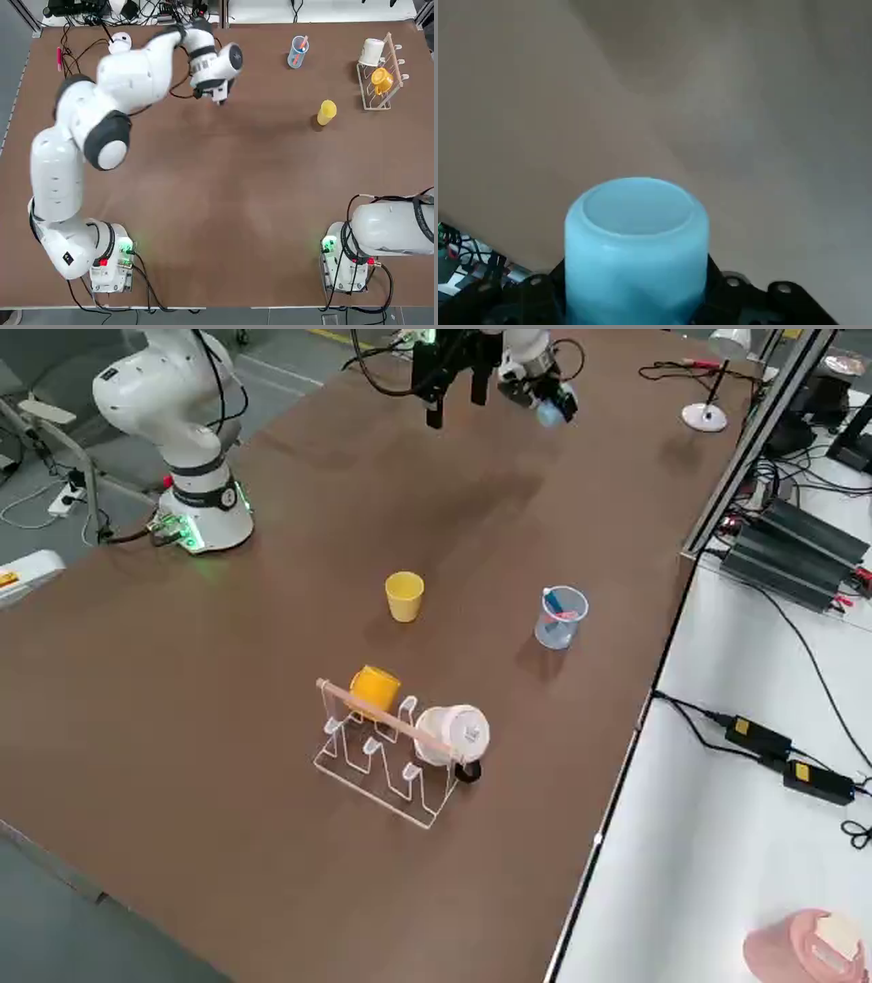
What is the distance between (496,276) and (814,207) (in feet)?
1.976

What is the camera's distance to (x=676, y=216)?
0.355ft

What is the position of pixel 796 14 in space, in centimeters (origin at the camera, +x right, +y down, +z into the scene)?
(9.6, -10.4, 17.8)

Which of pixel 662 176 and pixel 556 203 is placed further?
pixel 556 203

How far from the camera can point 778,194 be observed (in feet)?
1.015

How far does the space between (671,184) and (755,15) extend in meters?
0.139

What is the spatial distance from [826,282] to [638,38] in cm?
51.0

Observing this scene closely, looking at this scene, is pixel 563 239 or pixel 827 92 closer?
pixel 827 92

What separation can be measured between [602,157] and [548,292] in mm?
209

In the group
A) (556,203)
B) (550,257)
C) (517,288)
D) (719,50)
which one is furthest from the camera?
(550,257)

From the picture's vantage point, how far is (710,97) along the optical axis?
229 millimetres

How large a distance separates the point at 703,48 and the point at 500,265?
0.575 m

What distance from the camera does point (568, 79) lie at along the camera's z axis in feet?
0.758

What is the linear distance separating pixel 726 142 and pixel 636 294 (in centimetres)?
19.8

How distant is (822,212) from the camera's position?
324 mm

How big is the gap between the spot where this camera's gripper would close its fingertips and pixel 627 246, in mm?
66

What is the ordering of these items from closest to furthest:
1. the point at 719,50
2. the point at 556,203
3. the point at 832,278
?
the point at 719,50, the point at 556,203, the point at 832,278

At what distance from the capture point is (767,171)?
0.284 metres

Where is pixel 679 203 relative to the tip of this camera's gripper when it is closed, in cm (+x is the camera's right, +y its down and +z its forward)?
(1.8, -3.5, -4.1)

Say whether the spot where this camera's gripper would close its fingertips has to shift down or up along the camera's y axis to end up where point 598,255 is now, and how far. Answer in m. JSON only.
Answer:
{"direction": "up", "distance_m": 0.019}

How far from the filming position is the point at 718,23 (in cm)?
18.7

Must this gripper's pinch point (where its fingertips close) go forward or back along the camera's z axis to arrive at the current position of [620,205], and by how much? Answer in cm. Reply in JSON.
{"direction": "back", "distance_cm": 4.5}

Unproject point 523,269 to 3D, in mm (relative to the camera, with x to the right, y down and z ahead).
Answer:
(-286, 222, 563)

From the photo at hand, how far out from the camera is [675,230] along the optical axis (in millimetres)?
101

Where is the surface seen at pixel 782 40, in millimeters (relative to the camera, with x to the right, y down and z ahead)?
(92, -92, 190)

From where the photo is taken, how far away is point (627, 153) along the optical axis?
0.287m

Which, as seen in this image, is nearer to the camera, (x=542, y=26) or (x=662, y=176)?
(x=542, y=26)
